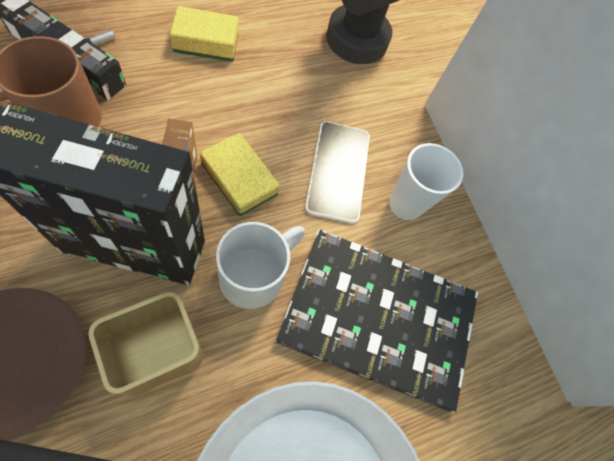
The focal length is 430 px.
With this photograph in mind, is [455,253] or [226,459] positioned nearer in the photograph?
[226,459]

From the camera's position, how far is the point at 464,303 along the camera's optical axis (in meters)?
0.539

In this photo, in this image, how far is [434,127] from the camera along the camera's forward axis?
2.191 feet

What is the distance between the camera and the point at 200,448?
0.446 meters

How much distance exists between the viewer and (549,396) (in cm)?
52.5

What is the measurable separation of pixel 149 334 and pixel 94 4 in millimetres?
523

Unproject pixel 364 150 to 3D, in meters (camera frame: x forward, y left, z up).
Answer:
(0.620, -0.084, 0.117)

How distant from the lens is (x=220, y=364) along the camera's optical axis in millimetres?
481

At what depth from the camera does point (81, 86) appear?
0.512 metres

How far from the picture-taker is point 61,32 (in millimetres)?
572

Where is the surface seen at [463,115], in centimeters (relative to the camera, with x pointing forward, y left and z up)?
(59.9, -22.0, 16.1)

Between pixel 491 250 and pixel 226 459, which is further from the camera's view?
pixel 491 250

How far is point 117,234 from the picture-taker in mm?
399

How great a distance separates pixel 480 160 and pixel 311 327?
32.4 centimetres

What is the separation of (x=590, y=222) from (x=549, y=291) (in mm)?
110

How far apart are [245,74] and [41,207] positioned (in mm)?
379

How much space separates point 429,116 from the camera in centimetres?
67.5

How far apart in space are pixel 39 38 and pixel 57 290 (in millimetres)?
300

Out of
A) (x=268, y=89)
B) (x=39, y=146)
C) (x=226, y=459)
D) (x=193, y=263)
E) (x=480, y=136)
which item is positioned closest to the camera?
(x=39, y=146)

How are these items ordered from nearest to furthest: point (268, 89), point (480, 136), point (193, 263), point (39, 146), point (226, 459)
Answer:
point (39, 146) < point (226, 459) < point (193, 263) < point (480, 136) < point (268, 89)

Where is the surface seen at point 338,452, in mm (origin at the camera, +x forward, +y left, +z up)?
(460, -34, -240)

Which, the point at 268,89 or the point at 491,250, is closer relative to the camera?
the point at 491,250

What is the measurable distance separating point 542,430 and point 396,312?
22.0 cm
